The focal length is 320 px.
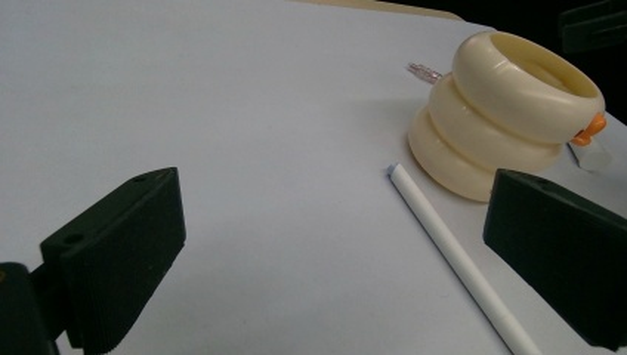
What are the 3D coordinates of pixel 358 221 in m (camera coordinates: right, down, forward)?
(0.030, 0.028, 0.207)

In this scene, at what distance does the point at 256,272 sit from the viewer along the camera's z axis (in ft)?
0.536

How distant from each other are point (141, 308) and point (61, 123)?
0.557 feet

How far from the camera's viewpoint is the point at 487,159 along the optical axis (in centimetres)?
21.8

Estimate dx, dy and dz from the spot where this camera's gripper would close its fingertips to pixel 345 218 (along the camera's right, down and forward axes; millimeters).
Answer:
(10, 20, 92)

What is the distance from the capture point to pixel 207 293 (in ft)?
0.490

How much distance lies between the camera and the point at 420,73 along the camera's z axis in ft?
1.233

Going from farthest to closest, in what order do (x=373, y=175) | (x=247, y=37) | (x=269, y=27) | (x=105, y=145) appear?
(x=269, y=27) > (x=247, y=37) > (x=373, y=175) > (x=105, y=145)

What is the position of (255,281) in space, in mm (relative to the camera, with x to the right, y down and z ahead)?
(-29, 52, 160)

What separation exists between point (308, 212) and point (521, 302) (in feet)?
0.482

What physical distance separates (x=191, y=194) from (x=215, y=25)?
0.674 ft

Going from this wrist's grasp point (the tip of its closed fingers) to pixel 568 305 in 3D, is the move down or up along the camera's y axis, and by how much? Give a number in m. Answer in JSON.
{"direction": "down", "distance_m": 0.023}

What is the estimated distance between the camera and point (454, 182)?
24.0 cm

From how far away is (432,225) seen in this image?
0.214m

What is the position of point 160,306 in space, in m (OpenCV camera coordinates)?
(-0.067, 0.057, 0.140)

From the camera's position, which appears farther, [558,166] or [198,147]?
[558,166]

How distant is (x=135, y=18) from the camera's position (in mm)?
278

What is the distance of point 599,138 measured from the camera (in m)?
0.418

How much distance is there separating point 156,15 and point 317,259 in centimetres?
26.8

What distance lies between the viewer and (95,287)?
56 mm

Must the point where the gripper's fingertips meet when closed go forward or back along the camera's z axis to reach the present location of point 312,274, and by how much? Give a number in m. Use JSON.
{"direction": "forward", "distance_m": 0.060}

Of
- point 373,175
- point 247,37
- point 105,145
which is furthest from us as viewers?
point 247,37

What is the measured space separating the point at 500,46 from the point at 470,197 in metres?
0.117

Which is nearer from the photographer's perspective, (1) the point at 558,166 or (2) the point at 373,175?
(2) the point at 373,175

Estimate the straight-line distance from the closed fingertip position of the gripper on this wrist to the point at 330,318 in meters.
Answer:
0.080

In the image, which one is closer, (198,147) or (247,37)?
(198,147)

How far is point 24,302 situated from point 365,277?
0.158 m
